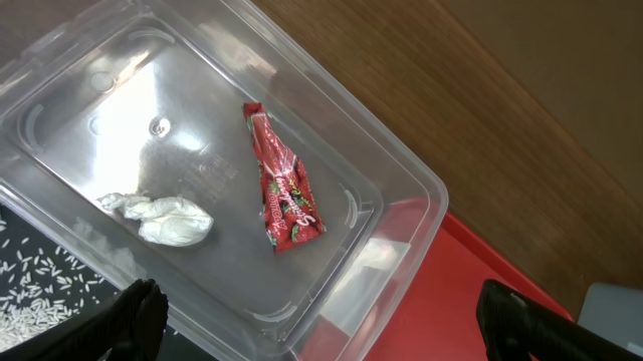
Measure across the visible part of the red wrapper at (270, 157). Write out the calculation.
True size: about 13.4 cm
Endpoints: (252, 103), (301, 244)
Size in pixels = sqrt((301 - 252)^2 + (244 - 103)^2) = 149 px
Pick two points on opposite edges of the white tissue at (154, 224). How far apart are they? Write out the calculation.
True size: about 3.1 cm
Endpoints: (154, 242), (156, 201)
Size in pixels = sqrt((156 - 154)^2 + (242 - 201)^2) = 41 px
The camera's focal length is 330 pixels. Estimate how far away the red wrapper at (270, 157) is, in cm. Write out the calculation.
Distance = focal length * true size / size in pixels = 330 * 13.4 / 149 = 29.7 cm
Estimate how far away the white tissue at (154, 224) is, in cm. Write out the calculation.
Distance = focal length * true size / size in pixels = 330 * 3.1 / 41 = 25.0 cm
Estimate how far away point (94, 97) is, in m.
0.273
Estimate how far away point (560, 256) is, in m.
0.417
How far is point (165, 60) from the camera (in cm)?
29.6
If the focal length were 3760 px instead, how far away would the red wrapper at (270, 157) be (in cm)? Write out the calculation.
Distance = focal length * true size / size in pixels = 3760 * 13.4 / 149 = 338.1 cm
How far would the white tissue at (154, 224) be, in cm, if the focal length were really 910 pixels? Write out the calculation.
Distance = focal length * true size / size in pixels = 910 * 3.1 / 41 = 68.8 cm
